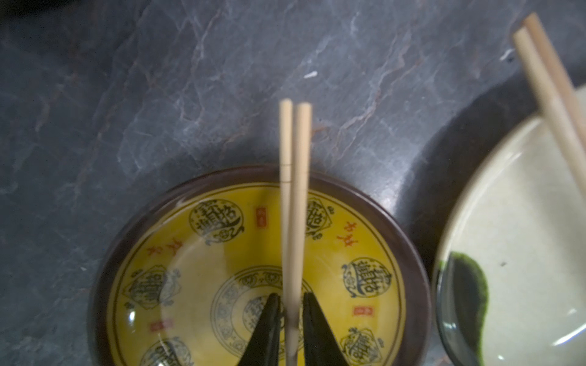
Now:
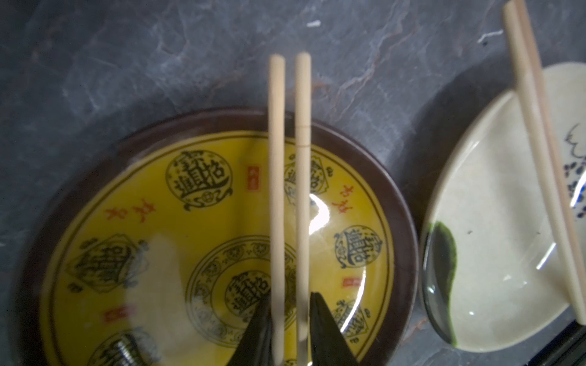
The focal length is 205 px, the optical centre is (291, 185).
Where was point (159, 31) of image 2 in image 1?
[181, 104]
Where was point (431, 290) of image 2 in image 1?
[451, 328]
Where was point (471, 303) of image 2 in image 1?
[512, 341]
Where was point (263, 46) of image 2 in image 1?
[266, 102]
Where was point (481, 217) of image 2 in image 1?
[518, 248]
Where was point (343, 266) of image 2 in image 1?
[353, 295]
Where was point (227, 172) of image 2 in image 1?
[238, 213]
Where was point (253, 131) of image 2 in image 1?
[255, 182]
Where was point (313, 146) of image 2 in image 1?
[311, 190]
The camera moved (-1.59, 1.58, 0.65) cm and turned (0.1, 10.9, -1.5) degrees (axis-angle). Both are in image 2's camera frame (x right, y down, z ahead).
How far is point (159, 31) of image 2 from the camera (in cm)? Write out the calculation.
In image 1: (181, 104)
Lens distortion: small, but non-square pixels can throw off triangulation
Depth ≈ 6.9 cm
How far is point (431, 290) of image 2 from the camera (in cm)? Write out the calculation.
In image 1: (451, 328)
Lens distortion: small, but non-square pixels can throw off triangulation
Depth ≈ 10.1 cm
